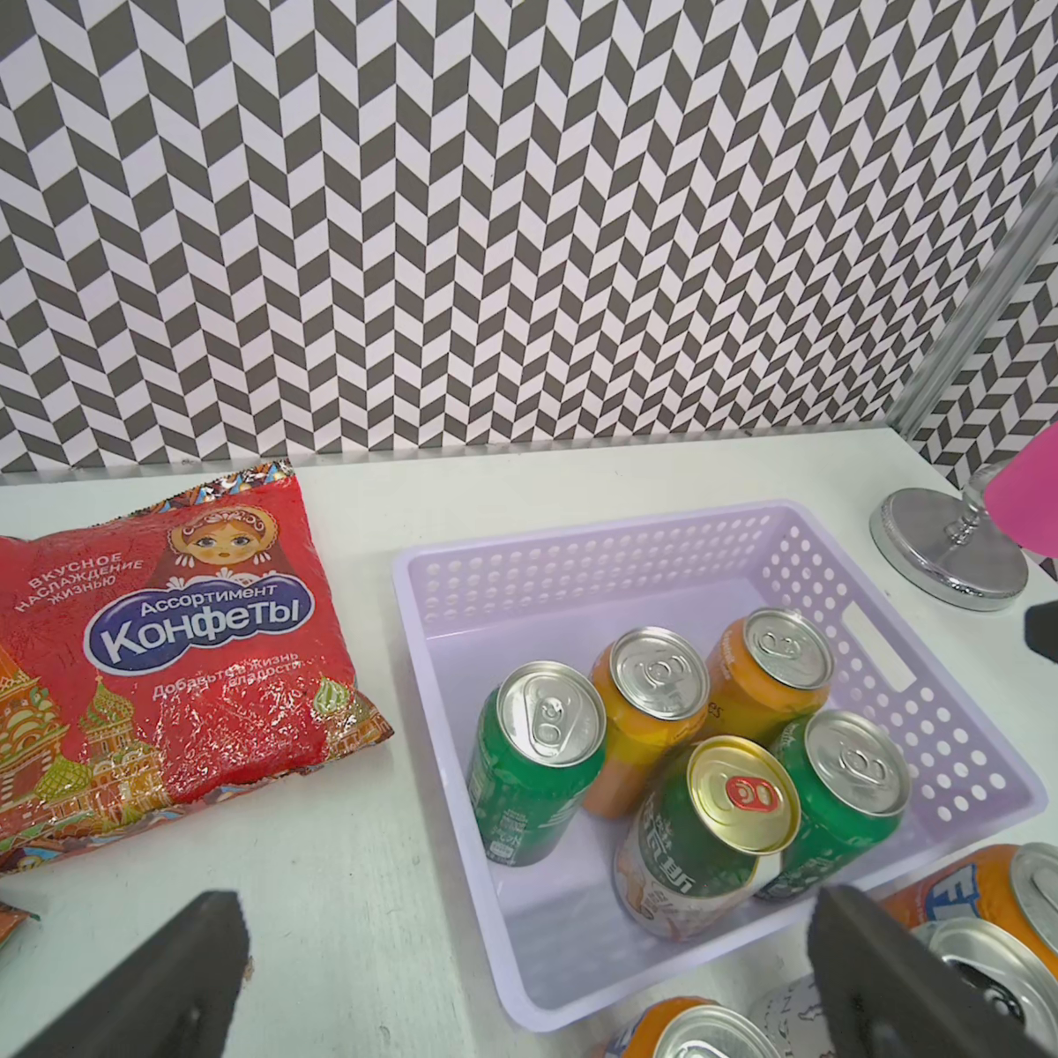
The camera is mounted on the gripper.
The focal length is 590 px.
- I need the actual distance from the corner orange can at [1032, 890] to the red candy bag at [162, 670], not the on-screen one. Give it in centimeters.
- Looks like 44.9 centimeters.
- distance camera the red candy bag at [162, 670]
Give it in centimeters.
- About 33.8 centimeters.
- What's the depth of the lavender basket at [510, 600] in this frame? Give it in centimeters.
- 45.9 centimeters or so.
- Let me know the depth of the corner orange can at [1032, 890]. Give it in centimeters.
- The depth is 27.2 centimeters.
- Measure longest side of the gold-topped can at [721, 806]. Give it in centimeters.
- Probably 11.3 centimeters.
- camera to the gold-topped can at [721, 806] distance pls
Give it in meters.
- Estimated at 0.280 meters.
